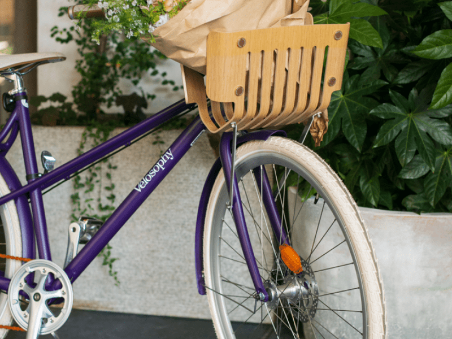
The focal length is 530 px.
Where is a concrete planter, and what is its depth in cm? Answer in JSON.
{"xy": [142, 234], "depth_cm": 181.5}
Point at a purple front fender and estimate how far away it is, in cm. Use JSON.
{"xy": [206, 198], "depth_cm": 137.6}
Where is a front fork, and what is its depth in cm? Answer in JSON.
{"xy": [240, 215], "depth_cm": 118.6}
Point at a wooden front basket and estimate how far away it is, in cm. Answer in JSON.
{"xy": [268, 75], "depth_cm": 103.7}
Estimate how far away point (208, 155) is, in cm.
175.7
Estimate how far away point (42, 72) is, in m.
2.233
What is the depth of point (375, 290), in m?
0.986
